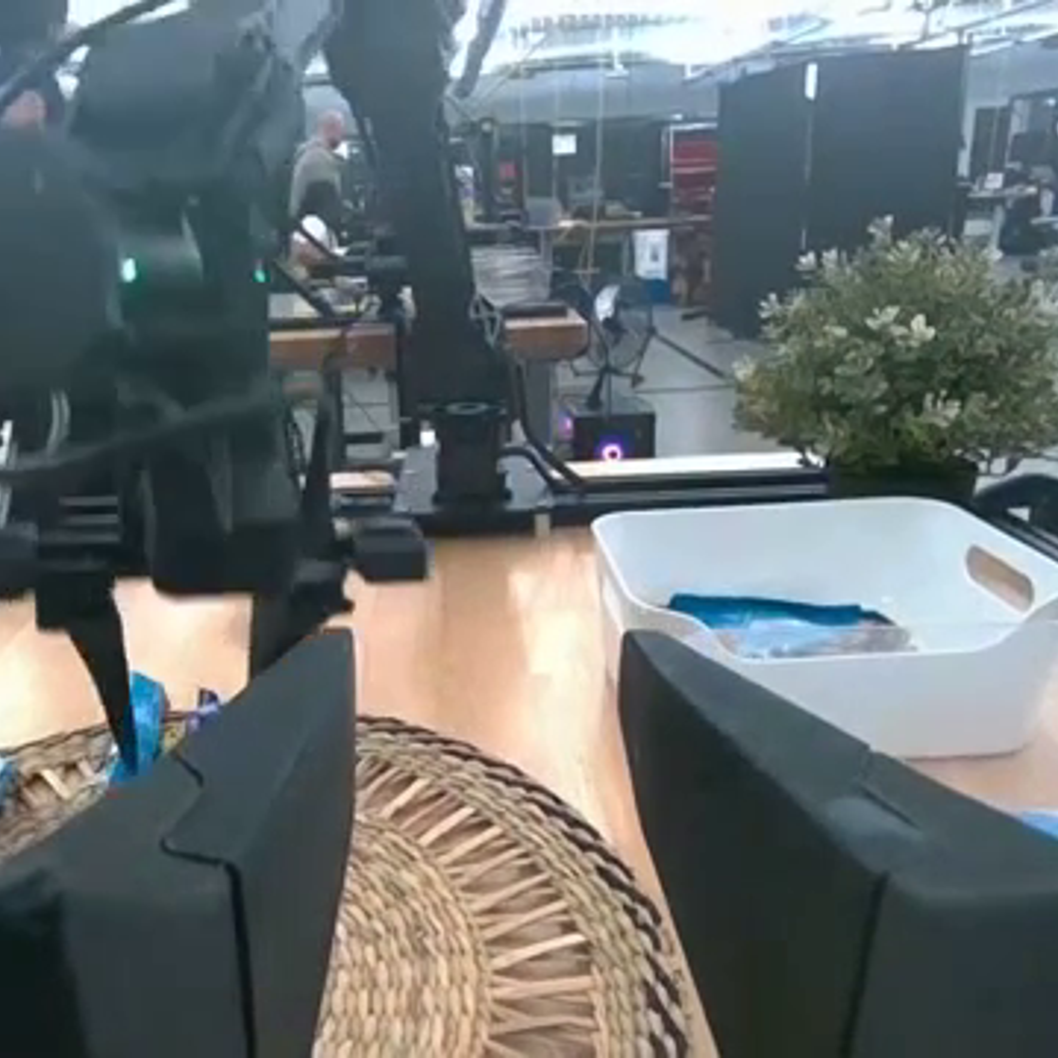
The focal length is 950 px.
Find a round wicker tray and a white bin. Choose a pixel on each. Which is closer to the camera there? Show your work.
Round wicker tray: at (501, 936), depth ≈ 33.4 cm
White bin: at (897, 556), depth ≈ 51.5 cm
Comparison: 33.4 < 51.5
Closer: round wicker tray
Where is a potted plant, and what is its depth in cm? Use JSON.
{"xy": [903, 383], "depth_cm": 52.3}
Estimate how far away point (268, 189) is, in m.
0.335
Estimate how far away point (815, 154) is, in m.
4.432
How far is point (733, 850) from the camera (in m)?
0.079
